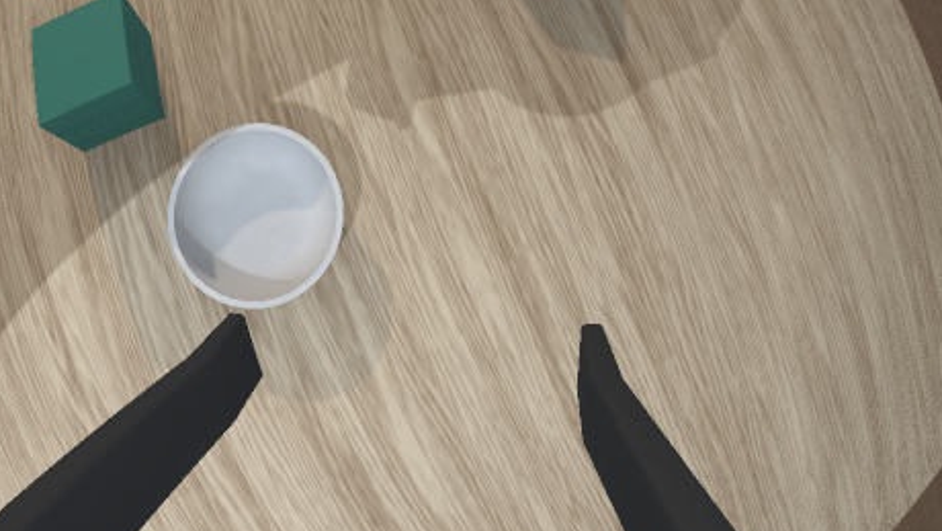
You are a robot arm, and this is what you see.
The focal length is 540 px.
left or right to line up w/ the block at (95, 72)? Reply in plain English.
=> Horizontally, the block at (95, 72) is offset from the gripper to the left.
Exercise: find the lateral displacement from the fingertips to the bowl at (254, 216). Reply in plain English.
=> The left-right offset of the bowl at (254, 216) with respect to the end effector is 97 millimetres to the left.
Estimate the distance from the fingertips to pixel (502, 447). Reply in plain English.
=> Pixel (502, 447) lies roughly 160 millimetres from the fingertips.
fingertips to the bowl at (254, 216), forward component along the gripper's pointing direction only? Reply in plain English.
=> In the gripper's forward direction, the gap from the tips to the bowl at (254, 216) measures 111 millimetres.
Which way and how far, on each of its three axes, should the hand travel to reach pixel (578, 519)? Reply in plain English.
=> My fingers reach pixel (578, 519) once I move 53 millimetres to the right, 177 millimetres down and 80 millimetres forward.
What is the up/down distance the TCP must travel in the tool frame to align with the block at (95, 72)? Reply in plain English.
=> On the wrist cam picture, the block at (95, 72) is away from where the fingers aim, vertically, by 64 millimetres up.
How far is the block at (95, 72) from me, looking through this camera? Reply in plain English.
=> The block at (95, 72) sits 162 millimetres from the camera.
